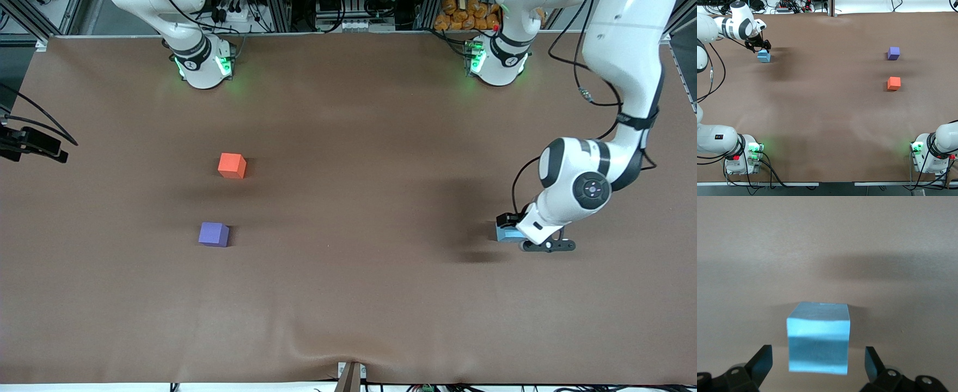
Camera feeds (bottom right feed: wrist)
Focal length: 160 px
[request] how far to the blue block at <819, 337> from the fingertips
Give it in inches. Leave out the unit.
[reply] 1.2
